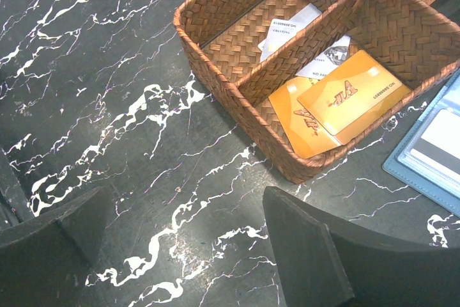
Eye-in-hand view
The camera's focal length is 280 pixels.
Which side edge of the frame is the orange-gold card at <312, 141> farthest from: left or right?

Left

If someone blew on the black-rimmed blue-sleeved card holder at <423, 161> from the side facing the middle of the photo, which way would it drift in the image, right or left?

Right

